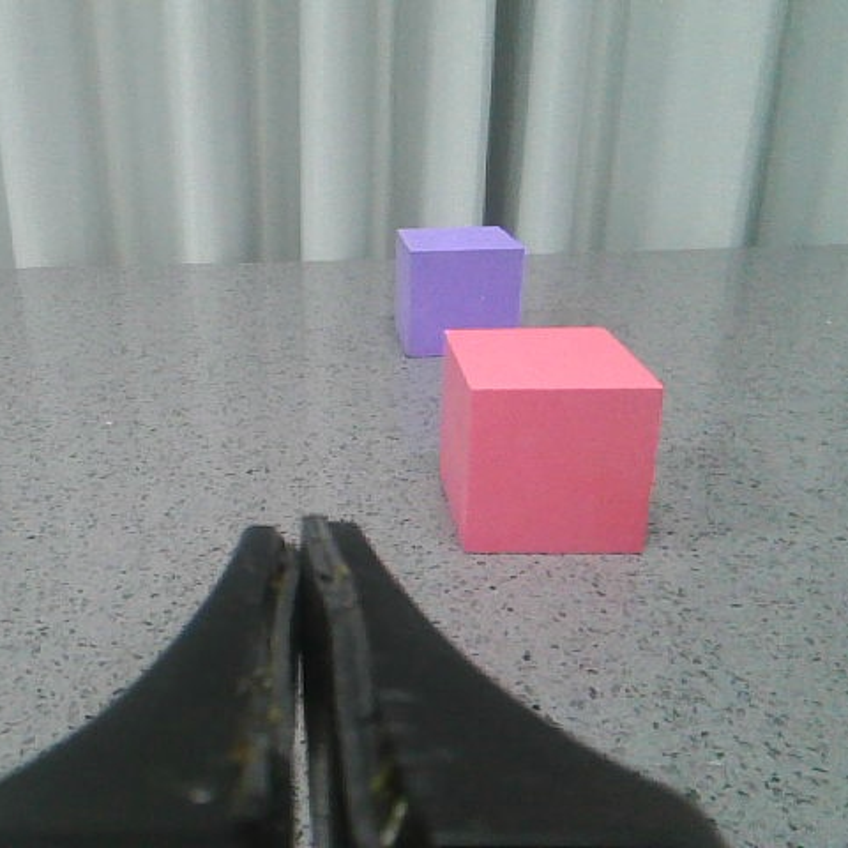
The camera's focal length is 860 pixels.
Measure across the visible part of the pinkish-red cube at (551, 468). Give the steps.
True size ≈ 8.2 cm
Opposite edges: (551, 327), (551, 552)
Size in the image = 552 − 327 = 225 px
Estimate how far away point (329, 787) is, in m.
0.087
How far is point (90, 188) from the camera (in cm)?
70.6
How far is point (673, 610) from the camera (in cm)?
26.5
